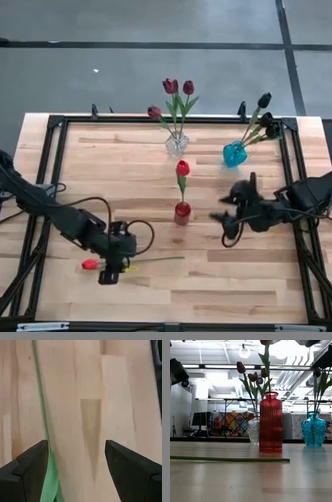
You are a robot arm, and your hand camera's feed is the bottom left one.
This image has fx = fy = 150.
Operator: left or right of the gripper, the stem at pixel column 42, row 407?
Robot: left
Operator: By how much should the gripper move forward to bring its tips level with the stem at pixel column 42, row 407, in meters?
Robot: 0.097
